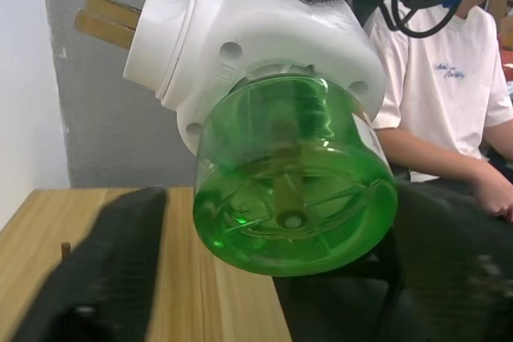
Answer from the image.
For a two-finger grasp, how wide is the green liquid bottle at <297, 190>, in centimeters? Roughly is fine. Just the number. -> 5
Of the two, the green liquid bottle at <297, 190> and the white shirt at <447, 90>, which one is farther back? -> white shirt
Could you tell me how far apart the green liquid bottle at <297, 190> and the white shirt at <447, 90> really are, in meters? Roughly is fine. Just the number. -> 0.94
